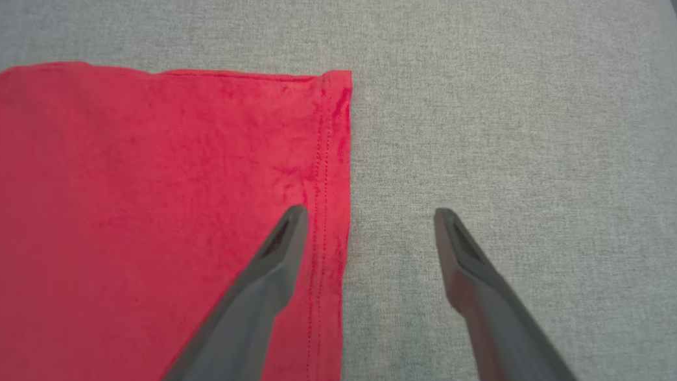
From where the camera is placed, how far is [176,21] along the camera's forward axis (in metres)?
0.197

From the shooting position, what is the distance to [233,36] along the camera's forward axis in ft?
0.636

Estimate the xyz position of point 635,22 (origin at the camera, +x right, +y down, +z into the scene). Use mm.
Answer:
(215, -122, 209)

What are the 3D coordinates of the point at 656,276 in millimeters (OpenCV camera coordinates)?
(180, 49, 165)

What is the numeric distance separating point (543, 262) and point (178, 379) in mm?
177

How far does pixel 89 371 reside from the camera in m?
0.157

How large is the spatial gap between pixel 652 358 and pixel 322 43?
0.258 m

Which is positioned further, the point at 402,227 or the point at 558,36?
the point at 558,36

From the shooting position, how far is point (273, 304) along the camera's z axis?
0.077m

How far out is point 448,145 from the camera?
178mm

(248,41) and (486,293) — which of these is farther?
(248,41)

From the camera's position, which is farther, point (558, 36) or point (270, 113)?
point (558, 36)

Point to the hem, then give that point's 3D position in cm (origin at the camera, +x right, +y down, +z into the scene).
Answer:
(332, 181), at (-0.3, -0.5, 17.0)

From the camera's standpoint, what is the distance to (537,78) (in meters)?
0.190

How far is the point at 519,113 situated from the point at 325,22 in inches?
5.17

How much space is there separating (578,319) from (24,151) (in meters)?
0.313

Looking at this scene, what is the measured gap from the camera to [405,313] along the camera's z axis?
0.529ft

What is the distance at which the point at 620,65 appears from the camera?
0.196 m
